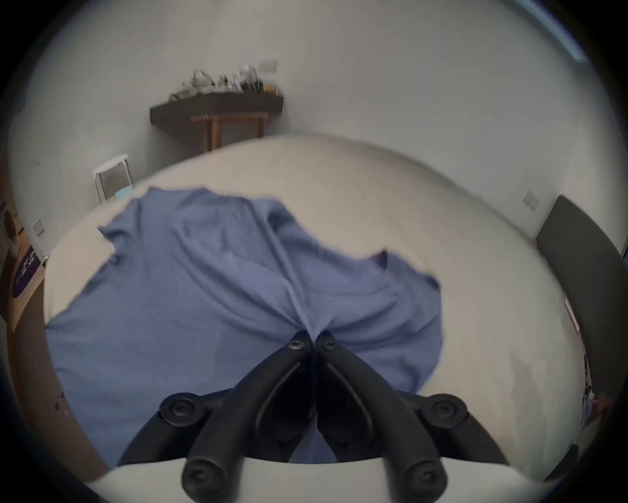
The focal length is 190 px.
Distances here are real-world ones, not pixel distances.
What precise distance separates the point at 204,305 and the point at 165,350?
0.060 m

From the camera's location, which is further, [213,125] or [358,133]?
[358,133]

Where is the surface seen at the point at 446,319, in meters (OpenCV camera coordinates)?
(0.181, 0.091, 0.202)

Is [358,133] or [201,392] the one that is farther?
[358,133]

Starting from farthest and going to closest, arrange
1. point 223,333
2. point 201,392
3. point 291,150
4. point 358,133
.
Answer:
point 358,133
point 291,150
point 223,333
point 201,392

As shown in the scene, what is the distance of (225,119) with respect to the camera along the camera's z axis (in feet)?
2.207

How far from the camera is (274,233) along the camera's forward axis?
0.232 m

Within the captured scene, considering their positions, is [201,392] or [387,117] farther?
[387,117]

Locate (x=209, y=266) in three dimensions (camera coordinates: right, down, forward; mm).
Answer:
(-112, 15, 180)

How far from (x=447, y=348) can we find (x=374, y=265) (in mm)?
142

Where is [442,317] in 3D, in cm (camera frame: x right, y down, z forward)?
(17.2, 8.8, 20.1)

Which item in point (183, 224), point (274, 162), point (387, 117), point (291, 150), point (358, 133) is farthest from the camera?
point (358, 133)

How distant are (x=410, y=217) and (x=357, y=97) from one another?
3.410 ft

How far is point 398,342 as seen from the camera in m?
0.155

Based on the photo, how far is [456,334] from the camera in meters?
0.186

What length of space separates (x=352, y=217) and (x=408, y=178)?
0.560 meters

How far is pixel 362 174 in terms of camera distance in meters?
0.579

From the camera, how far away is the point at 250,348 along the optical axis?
13.9cm

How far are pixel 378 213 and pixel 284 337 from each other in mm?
325

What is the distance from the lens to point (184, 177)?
0.357 meters

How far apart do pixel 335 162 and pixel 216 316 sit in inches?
24.38

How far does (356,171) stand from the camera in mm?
583

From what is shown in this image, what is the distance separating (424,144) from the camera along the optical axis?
0.923m
